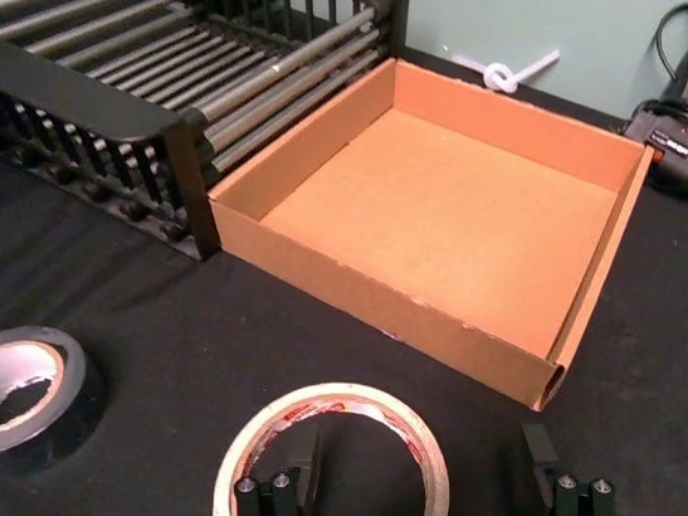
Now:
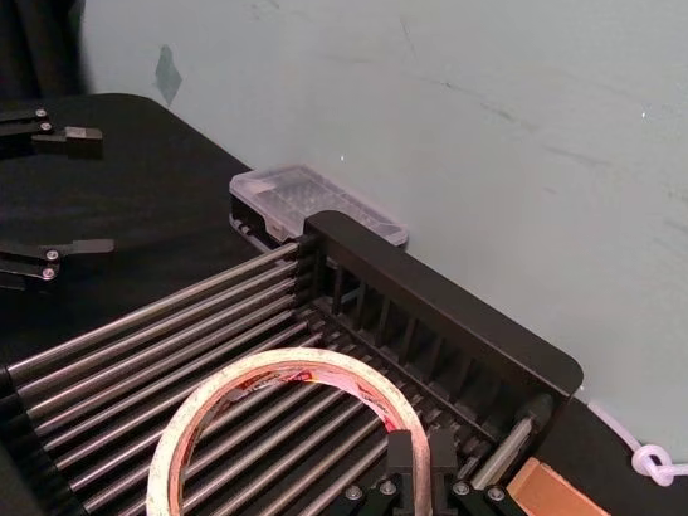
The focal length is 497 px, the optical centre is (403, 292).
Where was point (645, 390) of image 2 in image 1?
[486, 22]
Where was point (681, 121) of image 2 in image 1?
out of view
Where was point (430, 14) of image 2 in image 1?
out of view
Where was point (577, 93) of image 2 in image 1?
out of view
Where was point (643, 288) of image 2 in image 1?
out of view
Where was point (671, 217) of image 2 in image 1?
out of view
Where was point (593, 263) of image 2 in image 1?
out of view
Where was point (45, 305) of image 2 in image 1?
out of view
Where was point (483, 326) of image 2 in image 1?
out of view
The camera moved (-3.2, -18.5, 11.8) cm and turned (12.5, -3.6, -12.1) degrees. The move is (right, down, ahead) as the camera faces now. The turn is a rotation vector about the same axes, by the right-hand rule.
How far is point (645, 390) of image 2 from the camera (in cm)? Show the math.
Match in image 1: (486, 22)
Lens distortion: small
Corrected for the turn = (486, 22) rotated by (-12.5, 3.6, 12.1) degrees = (551, 170)
Disparity in y = 170 − 390 = -220 px
Pixels from centre = 170 − 292 = -122 px
Depth = (focal length × move down − pixels from centre × move ahead) / disparity = (497 × (-18.5) − (-122) × 11.8) / (-220) = (-9194.5 − (-1439.6)) / (-220) = -7754.9 / (-220) = 35.2 cm
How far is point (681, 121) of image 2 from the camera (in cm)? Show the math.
Match in image 1: out of view, so can't triangulate
Depth ≈ 27.1 cm
